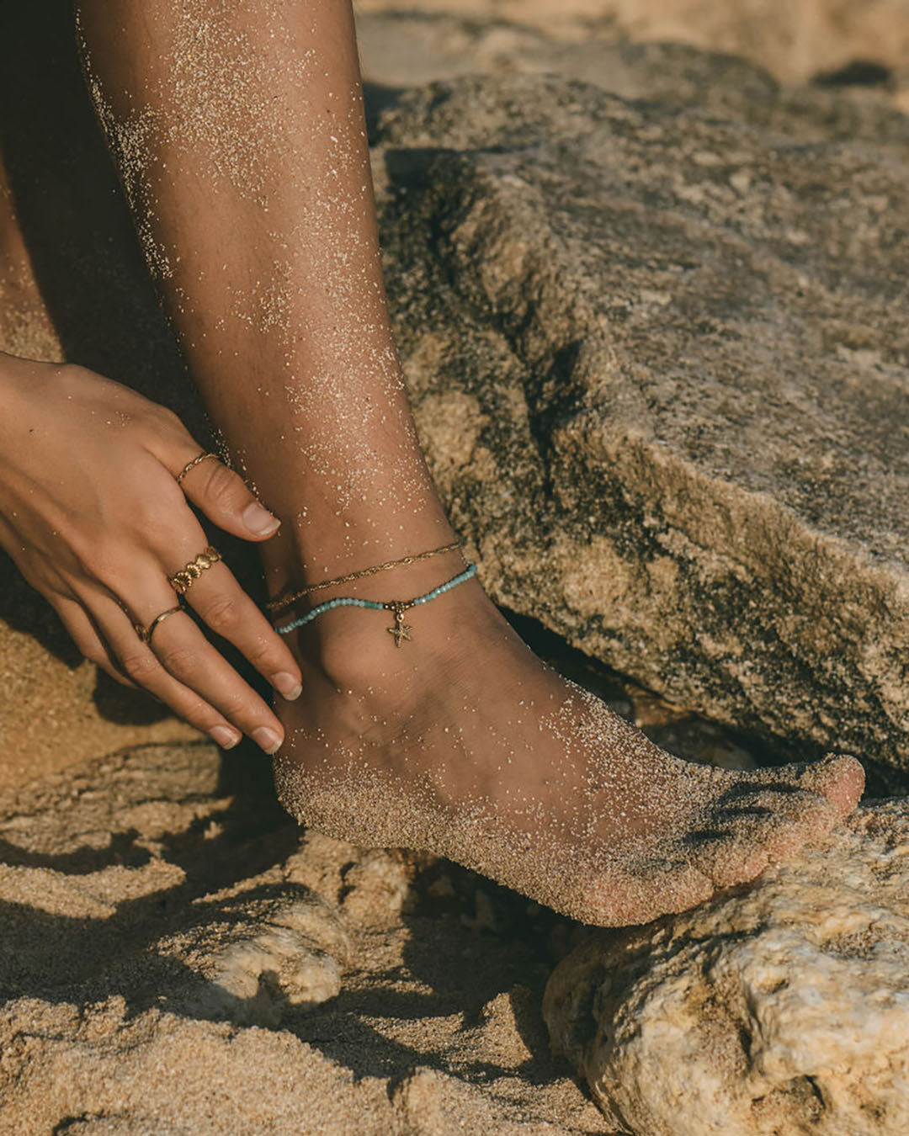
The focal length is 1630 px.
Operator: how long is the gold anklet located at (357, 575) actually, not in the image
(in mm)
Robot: Around 81 mm
